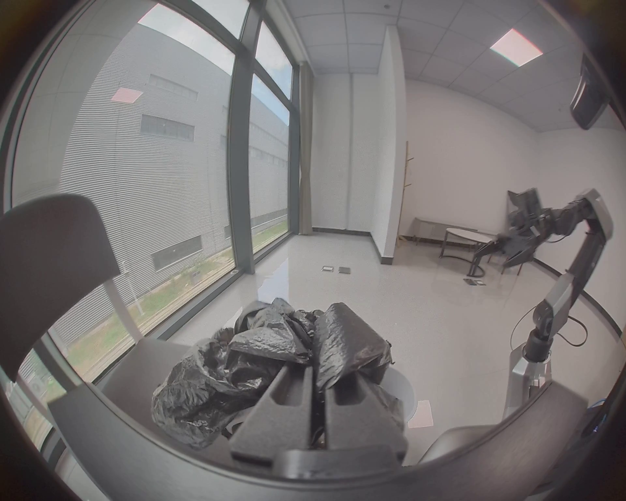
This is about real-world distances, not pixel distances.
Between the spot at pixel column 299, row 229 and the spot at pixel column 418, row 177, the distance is 2.14 metres.
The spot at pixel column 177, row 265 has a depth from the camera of 0.89 metres.
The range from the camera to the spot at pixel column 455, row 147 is 1.98 metres.
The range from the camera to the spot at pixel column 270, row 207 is 2.08 metres.
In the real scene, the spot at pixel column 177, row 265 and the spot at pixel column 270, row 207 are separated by 1.39 metres, point to point.
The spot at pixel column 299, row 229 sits 2.83 metres from the camera.
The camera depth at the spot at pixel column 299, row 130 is 2.28 metres.
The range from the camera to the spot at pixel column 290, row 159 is 2.45 metres.
